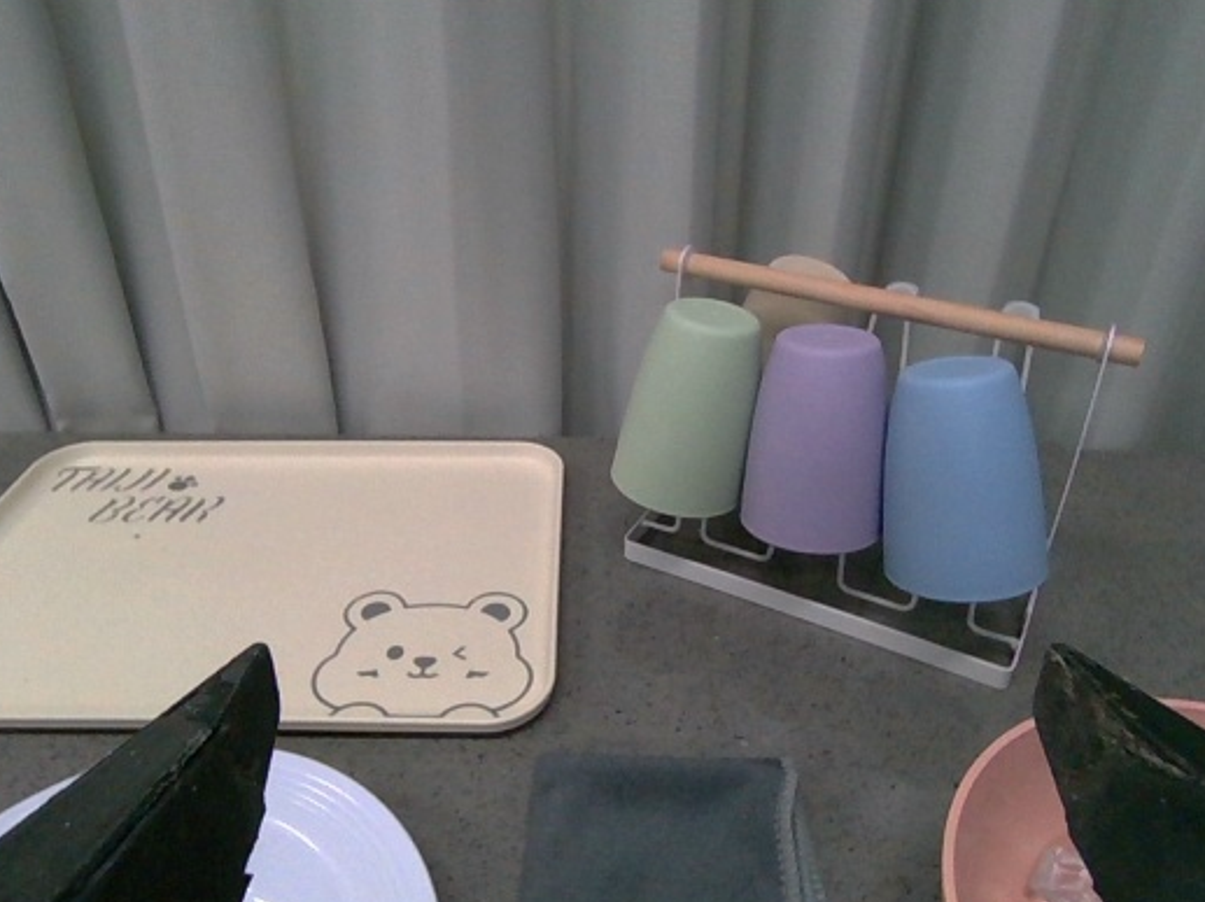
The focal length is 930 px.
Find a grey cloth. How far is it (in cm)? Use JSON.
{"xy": [667, 879], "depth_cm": 37.4}
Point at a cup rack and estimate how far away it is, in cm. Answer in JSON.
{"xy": [844, 595], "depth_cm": 52.8}
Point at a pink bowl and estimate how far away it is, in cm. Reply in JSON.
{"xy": [977, 856], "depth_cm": 32.3}
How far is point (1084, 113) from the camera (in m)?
0.615
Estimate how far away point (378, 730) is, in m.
0.458
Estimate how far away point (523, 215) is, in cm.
63.1
